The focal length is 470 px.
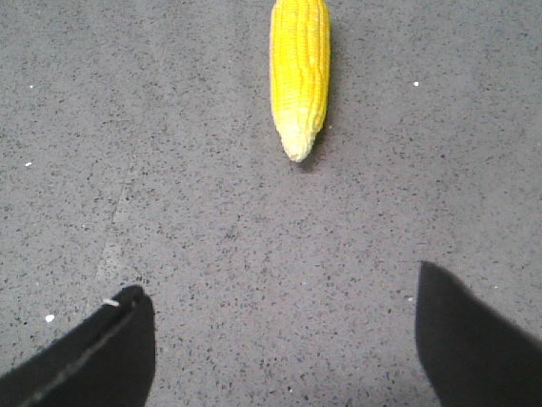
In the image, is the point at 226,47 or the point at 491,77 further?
the point at 226,47

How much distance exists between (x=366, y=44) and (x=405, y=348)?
10.99 inches

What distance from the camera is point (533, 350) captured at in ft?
0.26

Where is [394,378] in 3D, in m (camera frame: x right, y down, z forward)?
(0.068, 0.096, 0.262)

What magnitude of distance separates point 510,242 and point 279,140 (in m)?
0.18

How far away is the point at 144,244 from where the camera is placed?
31.9 centimetres

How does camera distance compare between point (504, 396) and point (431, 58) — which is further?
point (431, 58)

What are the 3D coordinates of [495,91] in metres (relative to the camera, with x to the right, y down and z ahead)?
(0.186, -0.092, 0.384)

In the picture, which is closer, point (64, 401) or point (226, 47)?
point (64, 401)

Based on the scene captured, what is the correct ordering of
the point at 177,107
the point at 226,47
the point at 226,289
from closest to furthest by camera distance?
1. the point at 226,289
2. the point at 177,107
3. the point at 226,47

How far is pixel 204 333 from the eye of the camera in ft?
0.93

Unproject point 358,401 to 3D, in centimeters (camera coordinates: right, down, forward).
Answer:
(4.7, 10.6, 25.6)

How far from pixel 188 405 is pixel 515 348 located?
0.22m

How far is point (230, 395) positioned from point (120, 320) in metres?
0.18

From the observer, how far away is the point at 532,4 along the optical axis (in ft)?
1.48

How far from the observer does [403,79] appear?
399mm

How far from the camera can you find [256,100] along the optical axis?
394 mm

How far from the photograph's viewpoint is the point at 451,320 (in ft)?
0.32

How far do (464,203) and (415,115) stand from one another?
0.289ft

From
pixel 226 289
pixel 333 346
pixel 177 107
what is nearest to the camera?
pixel 333 346

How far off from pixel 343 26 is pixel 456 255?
0.838ft

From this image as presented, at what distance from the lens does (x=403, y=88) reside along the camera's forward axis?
1.290 feet

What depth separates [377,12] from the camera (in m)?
0.46
